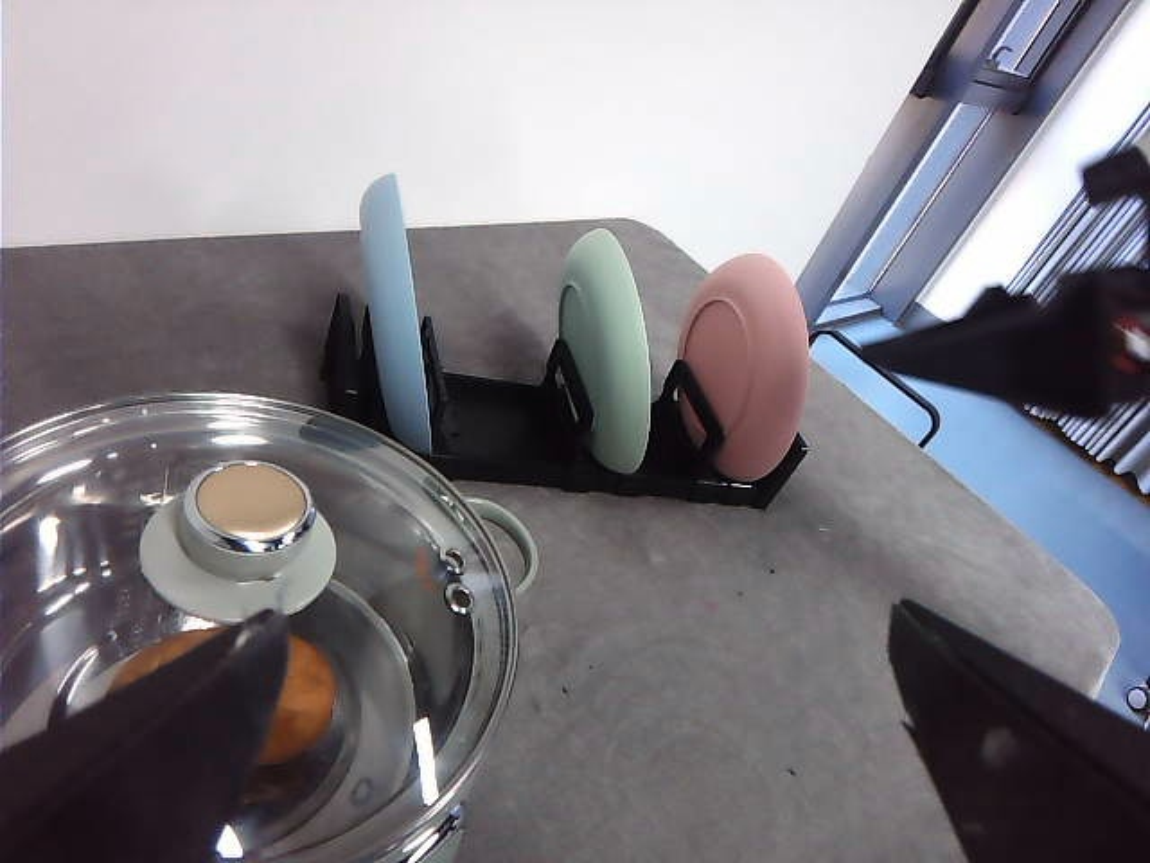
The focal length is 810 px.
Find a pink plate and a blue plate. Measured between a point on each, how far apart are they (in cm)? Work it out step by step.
Pink plate: at (748, 360), depth: about 66.6 cm
Blue plate: at (398, 306), depth: about 50.3 cm
Gap in the image plane: about 24.7 cm
Depth gap = 66.6 - 50.3 = 16.3 cm
Total distance = sqrt(gap in the image plane^2 + depth gap^2) = sqrt(24.7^2 + 16.3^2) = 29.6 cm
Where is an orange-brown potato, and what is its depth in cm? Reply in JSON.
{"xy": [297, 698], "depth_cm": 36.2}
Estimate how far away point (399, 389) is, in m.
0.528
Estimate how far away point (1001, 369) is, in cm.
40.7
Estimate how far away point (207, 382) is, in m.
0.620
